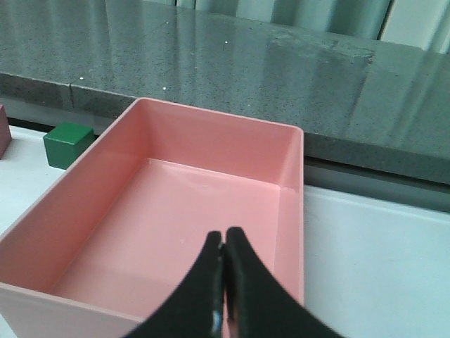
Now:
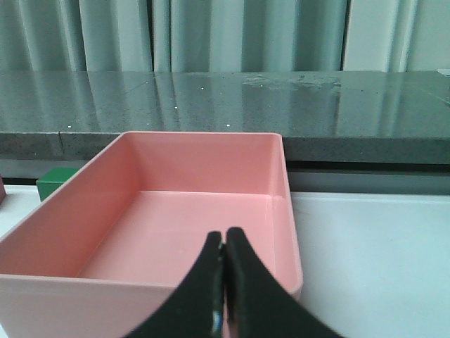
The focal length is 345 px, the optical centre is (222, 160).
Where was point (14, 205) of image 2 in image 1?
[18, 154]
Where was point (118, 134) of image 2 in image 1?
[132, 98]
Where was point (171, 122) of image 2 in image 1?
[189, 89]
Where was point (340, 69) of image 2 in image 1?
[379, 35]
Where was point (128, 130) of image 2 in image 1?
[143, 95]
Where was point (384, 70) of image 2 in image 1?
[425, 47]
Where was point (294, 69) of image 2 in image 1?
[328, 28]
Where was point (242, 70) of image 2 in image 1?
[272, 20]
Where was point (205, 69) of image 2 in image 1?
[232, 11]
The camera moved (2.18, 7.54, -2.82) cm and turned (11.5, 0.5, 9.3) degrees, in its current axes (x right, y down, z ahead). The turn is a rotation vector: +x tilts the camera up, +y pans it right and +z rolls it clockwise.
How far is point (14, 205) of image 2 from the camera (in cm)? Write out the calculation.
Match in image 1: (18, 154)
Lens distortion: small
Corrected for the turn = (18, 154) rotated by (-11.5, -0.5, -9.3) degrees = (16, 259)
Disparity in y = 259 - 205 = 54 px
Pixels from centre = 259 - 160 = 99 px
Depth = (focal length × move down - pixels from centre × move ahead) / disparity = (345 × 7.54 - 99 × (-2.82)) / 54 = (2601.3 - (-279.18)) / 54 = 2880.48 / 54 = 53.3 cm
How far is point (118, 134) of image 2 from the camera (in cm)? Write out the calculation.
Match in image 1: (132, 98)
Lens distortion: small
Corrected for the turn = (132, 98) rotated by (-11.5, -0.5, -9.3) degrees = (127, 183)
Disparity in y = 183 - 134 = 49 px
Pixels from centre = 183 - 160 = 23 px
Depth = (focal length × move down - pixels from centre × move ahead) / disparity = (345 × 7.54 - 23 × (-2.82)) / 49 = (2601.3 - (-64.86)) / 49 = 2666.16 / 49 = 54.4 cm
